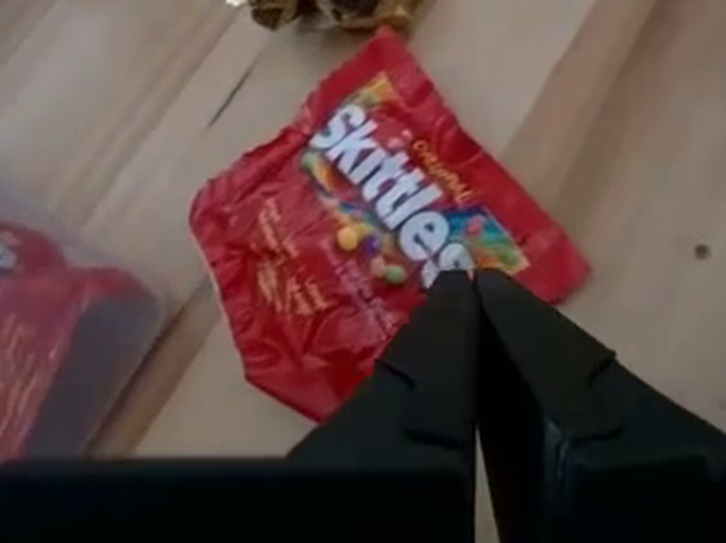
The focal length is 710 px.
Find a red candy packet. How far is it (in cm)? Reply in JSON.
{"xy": [370, 203], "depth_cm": 15.2}
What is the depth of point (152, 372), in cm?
17.1
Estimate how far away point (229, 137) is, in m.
0.202
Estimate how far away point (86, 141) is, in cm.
23.3
